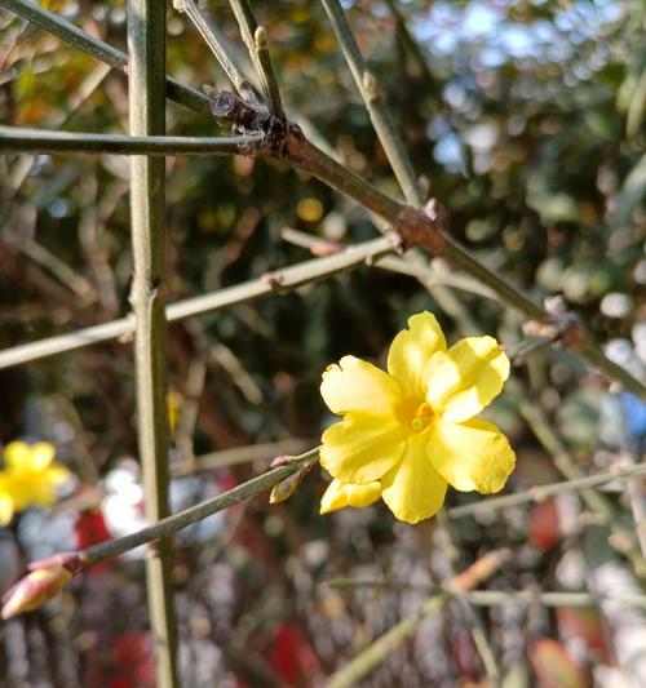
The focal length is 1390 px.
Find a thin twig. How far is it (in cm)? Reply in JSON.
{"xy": [154, 310], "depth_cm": 18.4}
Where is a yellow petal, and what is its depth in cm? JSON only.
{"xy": [414, 484], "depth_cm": 17.2}
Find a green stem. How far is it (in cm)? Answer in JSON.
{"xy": [199, 510], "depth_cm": 15.5}
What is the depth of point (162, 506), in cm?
19.8
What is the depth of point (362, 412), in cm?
17.5
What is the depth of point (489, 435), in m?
0.169
